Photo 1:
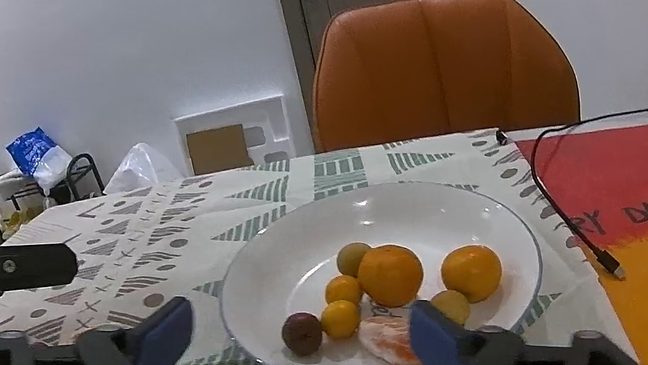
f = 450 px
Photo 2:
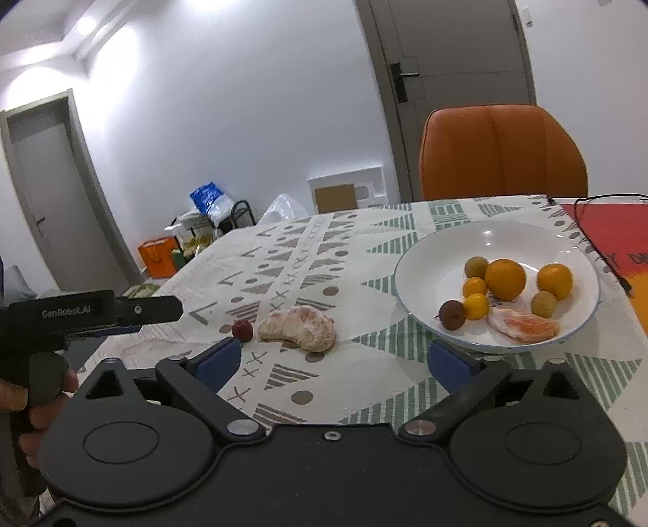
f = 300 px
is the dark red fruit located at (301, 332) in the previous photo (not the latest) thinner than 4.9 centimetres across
Yep
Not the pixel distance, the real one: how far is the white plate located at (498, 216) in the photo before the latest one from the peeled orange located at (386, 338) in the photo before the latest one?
A string stretched from the white plate located at (498, 216) in the photo before the latest one to the peeled orange located at (386, 338) in the photo before the latest one would measure 13 centimetres.
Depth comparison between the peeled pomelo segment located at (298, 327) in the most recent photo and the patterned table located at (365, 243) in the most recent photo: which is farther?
For the peeled pomelo segment located at (298, 327) in the most recent photo versus the patterned table located at (365, 243) in the most recent photo, the deeper object is the patterned table.
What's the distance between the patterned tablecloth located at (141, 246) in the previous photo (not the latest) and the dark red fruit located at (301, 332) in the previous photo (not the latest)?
The distance of the patterned tablecloth located at (141, 246) in the previous photo (not the latest) from the dark red fruit located at (301, 332) in the previous photo (not the latest) is about 25 centimetres.
